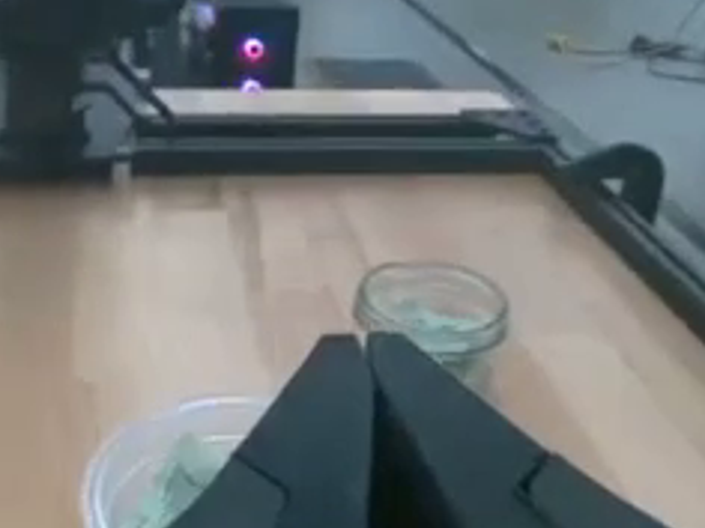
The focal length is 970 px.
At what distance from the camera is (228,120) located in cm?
72.9

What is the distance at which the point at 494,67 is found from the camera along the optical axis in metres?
3.897

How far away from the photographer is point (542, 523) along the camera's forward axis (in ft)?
0.215

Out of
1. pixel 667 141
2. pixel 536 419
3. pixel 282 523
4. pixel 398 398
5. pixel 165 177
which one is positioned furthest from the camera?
pixel 667 141

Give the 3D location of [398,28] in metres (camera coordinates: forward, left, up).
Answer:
(3.984, -0.181, 0.969)

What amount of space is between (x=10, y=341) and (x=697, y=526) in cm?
32.6

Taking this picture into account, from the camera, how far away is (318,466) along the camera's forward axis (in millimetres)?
72

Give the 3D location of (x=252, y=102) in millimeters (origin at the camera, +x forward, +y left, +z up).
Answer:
(799, 85, 134)

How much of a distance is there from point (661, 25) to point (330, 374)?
15.157ft

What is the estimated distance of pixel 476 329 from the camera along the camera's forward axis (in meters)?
0.441

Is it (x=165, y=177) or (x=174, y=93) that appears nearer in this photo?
(x=165, y=177)

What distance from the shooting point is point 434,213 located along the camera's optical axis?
0.660 meters

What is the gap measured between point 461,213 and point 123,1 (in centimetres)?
31.3

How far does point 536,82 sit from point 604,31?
2.113ft

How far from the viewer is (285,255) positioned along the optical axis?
58.8 cm

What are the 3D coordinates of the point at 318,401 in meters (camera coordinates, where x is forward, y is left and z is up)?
(0.085, 0.003, -0.012)

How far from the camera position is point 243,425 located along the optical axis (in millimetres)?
369

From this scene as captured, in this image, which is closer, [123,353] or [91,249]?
[123,353]

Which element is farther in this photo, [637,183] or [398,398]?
[637,183]

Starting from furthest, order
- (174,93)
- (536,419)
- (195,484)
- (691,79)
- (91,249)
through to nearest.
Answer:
(691,79) → (174,93) → (91,249) → (536,419) → (195,484)

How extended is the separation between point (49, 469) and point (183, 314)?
0.451 ft

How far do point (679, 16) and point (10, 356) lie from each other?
14.818 feet

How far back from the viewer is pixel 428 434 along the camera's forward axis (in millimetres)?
81
